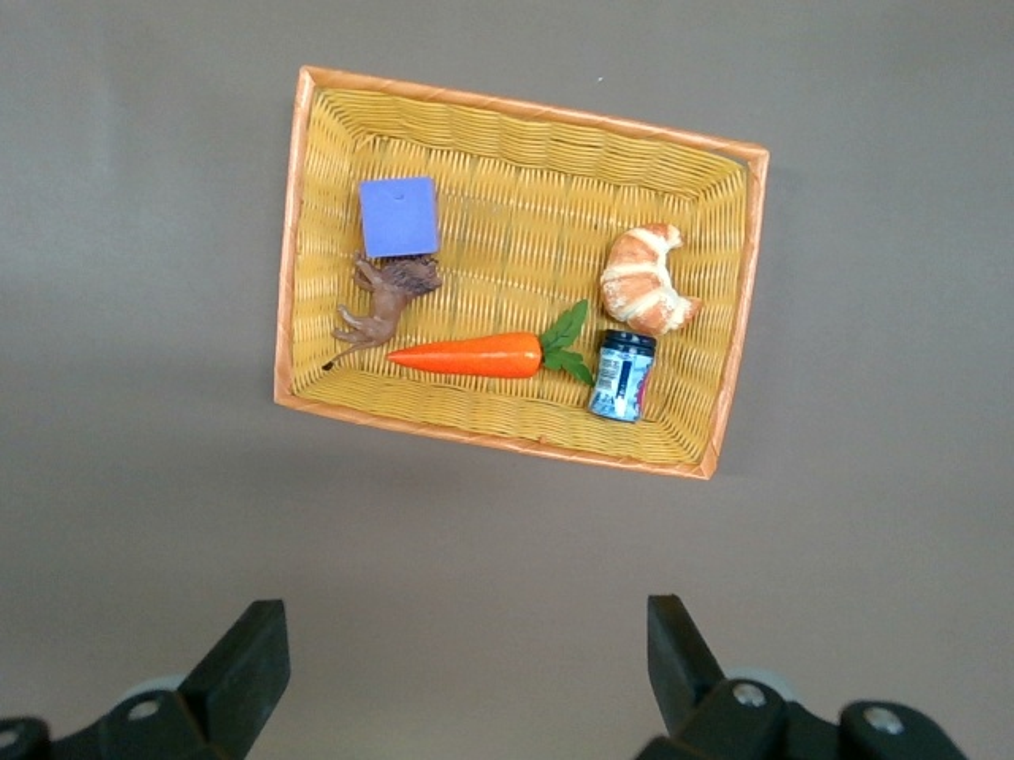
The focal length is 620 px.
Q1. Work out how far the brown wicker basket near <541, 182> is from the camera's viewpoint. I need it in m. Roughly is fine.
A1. About 0.56 meters.

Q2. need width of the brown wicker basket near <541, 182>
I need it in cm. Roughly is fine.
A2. 39 centimeters wide.

